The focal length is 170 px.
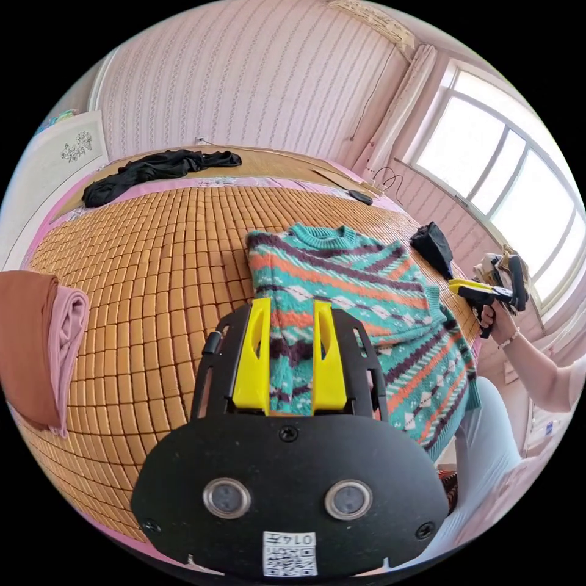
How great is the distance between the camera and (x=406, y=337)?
284 millimetres

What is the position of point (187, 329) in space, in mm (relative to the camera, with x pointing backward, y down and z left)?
(-211, 41, 149)

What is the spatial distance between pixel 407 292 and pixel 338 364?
374 mm

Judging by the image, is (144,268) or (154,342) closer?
(154,342)

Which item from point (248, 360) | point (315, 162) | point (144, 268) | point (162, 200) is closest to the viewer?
point (248, 360)

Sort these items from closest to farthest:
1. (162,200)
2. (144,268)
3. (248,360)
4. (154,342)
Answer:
1. (248,360)
2. (154,342)
3. (144,268)
4. (162,200)

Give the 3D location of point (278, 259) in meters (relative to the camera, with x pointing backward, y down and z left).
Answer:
(-0.293, -0.070, 0.028)

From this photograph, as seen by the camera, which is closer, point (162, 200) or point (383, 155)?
point (162, 200)

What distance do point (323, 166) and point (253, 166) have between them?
73.3 cm

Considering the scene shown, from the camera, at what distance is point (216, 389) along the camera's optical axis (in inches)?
2.50

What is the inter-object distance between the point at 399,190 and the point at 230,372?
2.174 m

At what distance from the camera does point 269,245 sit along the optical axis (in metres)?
0.300

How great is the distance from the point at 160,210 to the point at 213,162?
0.485 meters

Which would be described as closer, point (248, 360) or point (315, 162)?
point (248, 360)

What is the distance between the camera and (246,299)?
0.266 meters

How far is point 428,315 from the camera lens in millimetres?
338

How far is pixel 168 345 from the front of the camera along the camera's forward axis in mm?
189

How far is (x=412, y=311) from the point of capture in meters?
0.330

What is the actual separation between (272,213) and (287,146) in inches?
57.03

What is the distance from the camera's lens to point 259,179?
61.0 cm

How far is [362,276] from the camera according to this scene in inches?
13.52

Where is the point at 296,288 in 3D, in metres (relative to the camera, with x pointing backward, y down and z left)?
(-0.283, -0.019, -0.004)

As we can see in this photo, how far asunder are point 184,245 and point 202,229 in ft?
0.207
